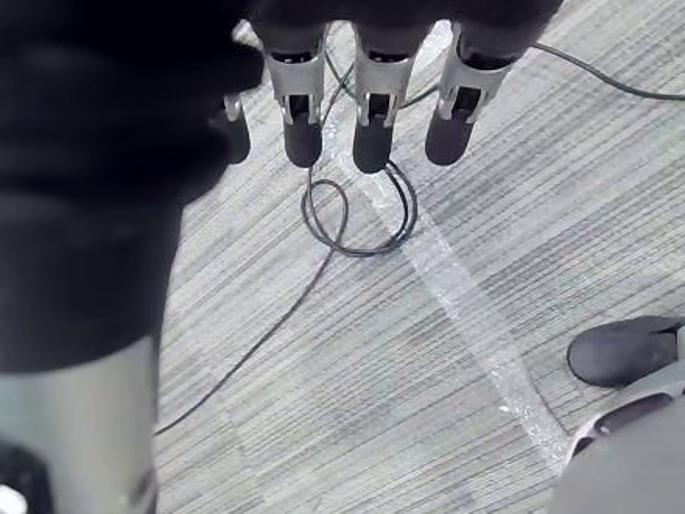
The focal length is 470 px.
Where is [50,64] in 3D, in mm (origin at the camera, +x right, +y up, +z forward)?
(-29, 19, 44)

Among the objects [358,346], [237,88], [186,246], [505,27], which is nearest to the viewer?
[237,88]

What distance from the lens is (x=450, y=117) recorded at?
6.14 inches

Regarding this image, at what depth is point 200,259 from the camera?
829 millimetres

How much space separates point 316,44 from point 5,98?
3.72 inches

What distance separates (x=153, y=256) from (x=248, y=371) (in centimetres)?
75.5

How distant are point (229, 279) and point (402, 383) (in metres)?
0.34

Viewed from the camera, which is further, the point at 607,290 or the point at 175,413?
the point at 175,413

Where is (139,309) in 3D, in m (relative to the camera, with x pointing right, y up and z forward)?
(-0.029, -0.007, 0.064)

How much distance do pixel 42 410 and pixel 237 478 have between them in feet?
2.69

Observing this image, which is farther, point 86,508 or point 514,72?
point 514,72

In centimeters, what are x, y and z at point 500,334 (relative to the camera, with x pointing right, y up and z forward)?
(19.7, -9.7, 61.6)

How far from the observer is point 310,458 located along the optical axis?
724 millimetres

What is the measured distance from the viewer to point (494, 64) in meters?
0.12

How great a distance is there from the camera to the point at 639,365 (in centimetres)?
50.8

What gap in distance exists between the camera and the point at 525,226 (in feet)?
2.00

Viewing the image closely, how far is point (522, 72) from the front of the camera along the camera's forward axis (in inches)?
24.30

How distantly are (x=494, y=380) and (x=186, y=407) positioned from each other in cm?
54.5

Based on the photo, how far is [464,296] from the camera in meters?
0.63

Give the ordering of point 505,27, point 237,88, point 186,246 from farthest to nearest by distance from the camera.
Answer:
1. point 186,246
2. point 505,27
3. point 237,88

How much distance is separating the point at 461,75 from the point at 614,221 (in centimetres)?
52.7

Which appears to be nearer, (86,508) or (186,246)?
(86,508)

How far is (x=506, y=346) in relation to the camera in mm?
613
